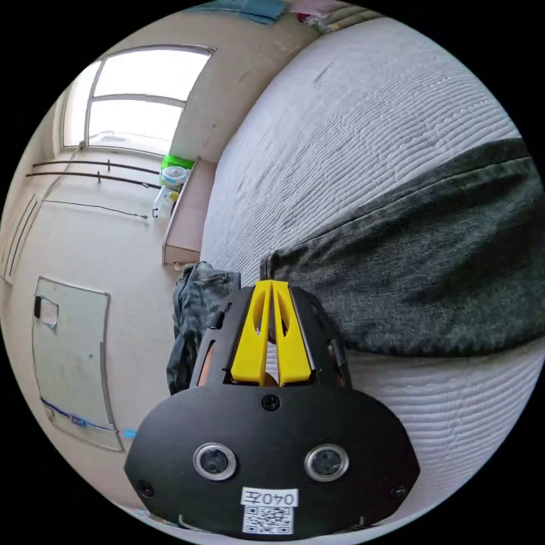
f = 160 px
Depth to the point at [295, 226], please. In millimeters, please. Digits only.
252
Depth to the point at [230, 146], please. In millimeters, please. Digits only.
1134
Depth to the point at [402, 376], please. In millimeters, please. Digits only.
94
